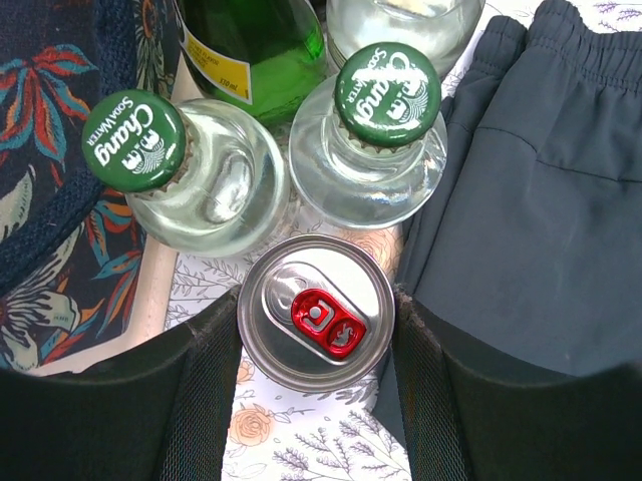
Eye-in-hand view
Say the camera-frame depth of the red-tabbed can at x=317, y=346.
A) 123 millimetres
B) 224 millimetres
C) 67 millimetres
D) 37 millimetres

A

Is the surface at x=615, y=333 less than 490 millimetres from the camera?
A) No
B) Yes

B

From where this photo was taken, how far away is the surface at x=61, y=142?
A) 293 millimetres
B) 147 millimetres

B

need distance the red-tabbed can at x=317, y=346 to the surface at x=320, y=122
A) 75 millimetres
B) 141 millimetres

A

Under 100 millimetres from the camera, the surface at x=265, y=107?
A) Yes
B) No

B

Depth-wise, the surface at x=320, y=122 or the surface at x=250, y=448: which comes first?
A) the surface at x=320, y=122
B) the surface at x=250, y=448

A

